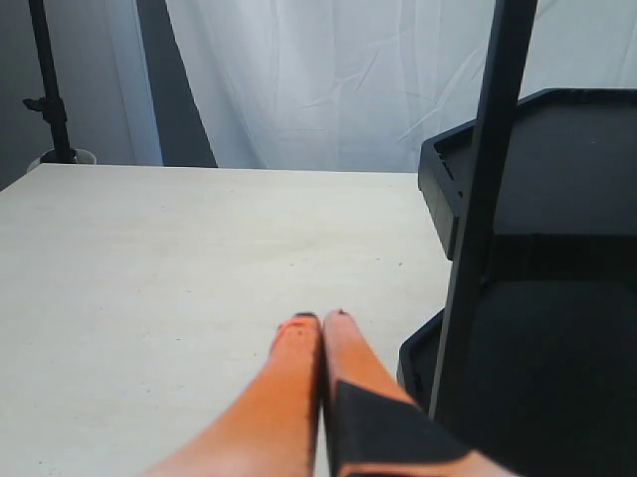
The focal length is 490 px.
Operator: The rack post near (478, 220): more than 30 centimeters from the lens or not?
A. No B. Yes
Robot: A. No
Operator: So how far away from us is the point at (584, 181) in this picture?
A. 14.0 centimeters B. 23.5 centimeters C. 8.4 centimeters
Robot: B. 23.5 centimeters
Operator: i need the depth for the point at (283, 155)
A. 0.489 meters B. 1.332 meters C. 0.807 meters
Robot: C. 0.807 meters
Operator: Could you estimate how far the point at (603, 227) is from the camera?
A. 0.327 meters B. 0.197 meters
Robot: B. 0.197 meters
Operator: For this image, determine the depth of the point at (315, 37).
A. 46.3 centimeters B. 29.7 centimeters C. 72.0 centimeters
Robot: C. 72.0 centimeters
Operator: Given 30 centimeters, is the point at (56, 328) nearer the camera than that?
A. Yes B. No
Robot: B. No
